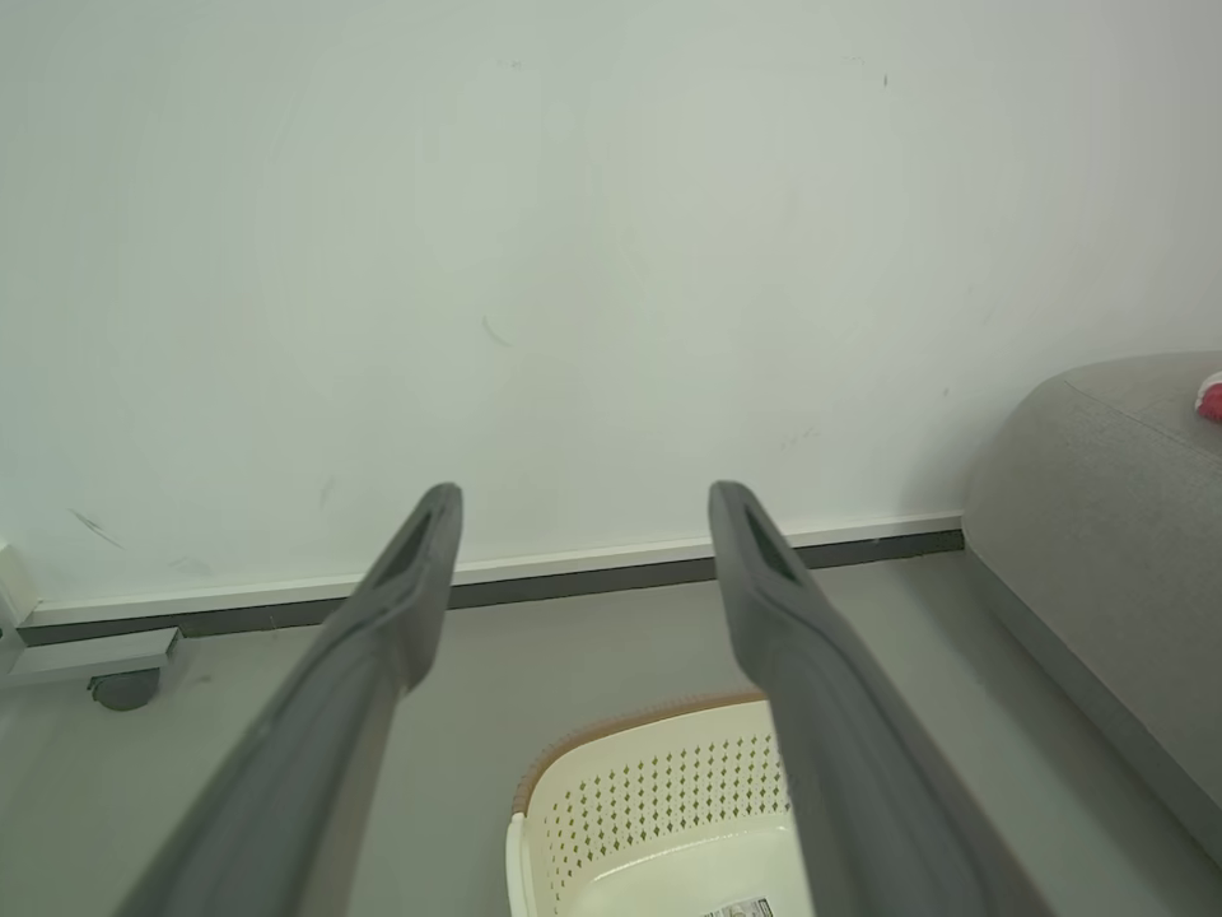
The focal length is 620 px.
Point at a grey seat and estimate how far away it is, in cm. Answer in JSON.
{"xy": [1185, 568], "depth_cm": 46.7}
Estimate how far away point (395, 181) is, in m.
0.540
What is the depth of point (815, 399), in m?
0.722
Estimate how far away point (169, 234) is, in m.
0.525
